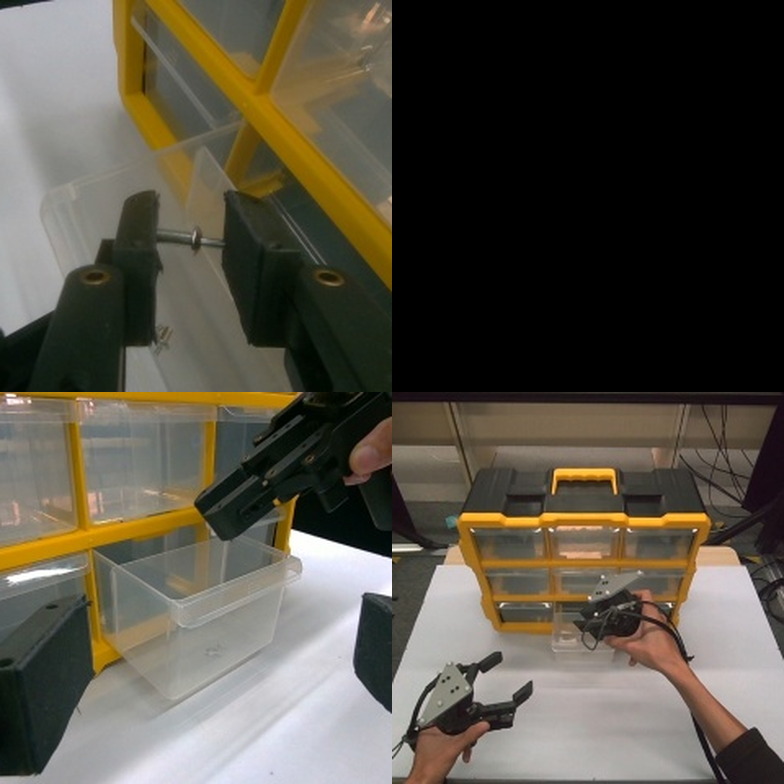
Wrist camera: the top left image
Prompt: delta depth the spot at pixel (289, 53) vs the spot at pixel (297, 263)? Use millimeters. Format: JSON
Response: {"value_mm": 71}

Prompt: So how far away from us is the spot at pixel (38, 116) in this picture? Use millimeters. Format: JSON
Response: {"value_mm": 294}

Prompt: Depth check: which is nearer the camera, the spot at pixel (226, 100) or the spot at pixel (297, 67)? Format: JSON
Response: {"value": "spot at pixel (297, 67)"}

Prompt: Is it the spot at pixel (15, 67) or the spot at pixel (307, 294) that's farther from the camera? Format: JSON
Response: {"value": "spot at pixel (15, 67)"}

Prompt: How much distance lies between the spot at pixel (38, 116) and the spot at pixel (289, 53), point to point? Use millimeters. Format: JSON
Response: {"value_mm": 228}

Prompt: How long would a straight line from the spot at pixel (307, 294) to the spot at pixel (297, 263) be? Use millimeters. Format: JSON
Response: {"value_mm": 9}

